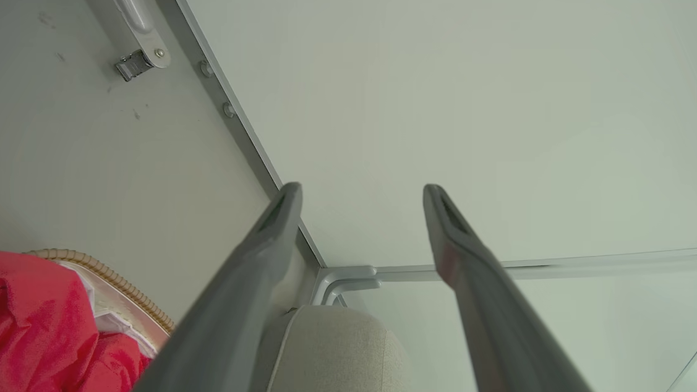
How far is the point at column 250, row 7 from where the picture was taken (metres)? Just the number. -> 0.517
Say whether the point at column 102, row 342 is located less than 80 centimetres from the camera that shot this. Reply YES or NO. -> YES
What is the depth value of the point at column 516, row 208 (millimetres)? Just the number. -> 703
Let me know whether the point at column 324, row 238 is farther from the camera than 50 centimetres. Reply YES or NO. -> YES
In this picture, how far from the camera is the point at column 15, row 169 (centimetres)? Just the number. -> 35.9
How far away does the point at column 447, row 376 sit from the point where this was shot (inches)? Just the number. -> 54.2
